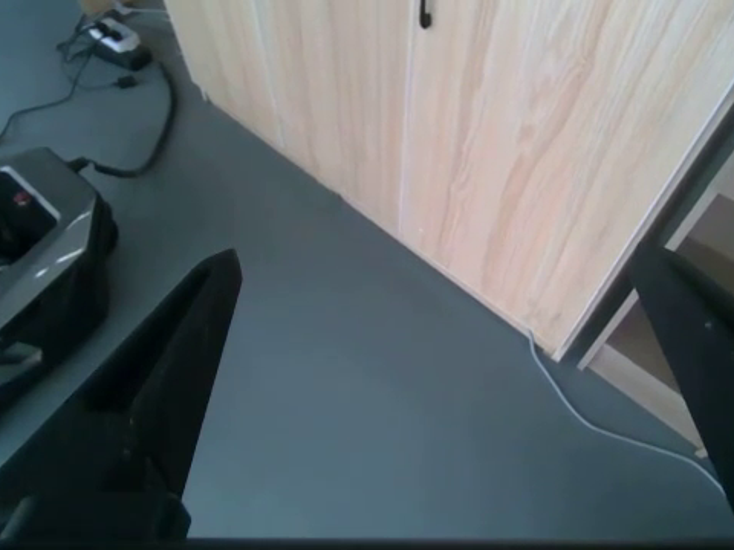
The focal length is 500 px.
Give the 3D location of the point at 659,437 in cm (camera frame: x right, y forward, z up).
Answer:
(60.5, 101.5, -33.6)

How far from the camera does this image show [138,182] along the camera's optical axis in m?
1.36

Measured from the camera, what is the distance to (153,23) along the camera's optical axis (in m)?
1.74

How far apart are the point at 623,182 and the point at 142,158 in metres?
1.22

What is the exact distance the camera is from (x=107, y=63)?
5.375 ft

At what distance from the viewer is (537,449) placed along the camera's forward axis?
3.271 feet

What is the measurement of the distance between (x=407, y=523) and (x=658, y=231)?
0.65 m

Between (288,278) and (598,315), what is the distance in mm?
684

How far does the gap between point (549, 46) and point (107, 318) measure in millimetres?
1022

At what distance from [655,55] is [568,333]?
0.54m

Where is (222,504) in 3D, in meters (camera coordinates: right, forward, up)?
(-0.261, 0.926, -0.420)

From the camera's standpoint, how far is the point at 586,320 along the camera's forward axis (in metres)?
0.91

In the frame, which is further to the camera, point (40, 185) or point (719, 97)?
point (40, 185)

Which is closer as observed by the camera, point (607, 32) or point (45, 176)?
point (607, 32)

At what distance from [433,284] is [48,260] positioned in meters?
0.80

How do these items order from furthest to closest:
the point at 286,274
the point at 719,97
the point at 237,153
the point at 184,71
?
the point at 184,71, the point at 237,153, the point at 286,274, the point at 719,97

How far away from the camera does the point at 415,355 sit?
1102 millimetres

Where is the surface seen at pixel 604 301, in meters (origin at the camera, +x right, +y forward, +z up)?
(0.448, 0.935, -0.052)

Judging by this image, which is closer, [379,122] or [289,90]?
[379,122]

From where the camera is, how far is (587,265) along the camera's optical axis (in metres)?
0.83

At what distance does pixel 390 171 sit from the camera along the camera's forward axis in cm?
104.4

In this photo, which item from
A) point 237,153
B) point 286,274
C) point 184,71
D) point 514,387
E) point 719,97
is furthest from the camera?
point 184,71

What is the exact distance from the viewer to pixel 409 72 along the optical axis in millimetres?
844
